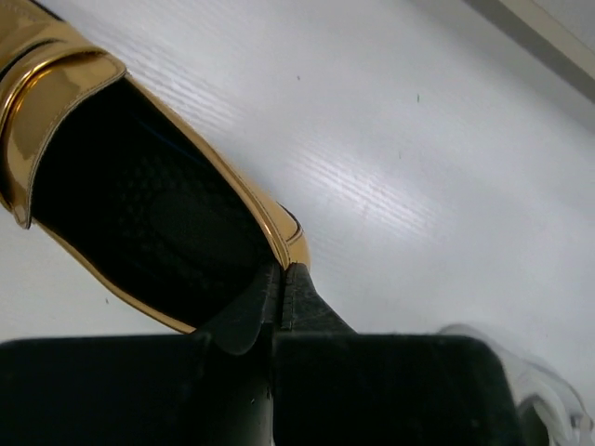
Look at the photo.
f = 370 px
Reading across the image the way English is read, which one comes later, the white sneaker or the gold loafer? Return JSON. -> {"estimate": "the white sneaker"}
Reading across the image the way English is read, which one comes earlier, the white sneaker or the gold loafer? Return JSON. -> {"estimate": "the gold loafer"}
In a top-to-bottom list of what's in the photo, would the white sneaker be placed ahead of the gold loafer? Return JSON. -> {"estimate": "no"}
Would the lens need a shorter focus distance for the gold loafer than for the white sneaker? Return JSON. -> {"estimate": "yes"}
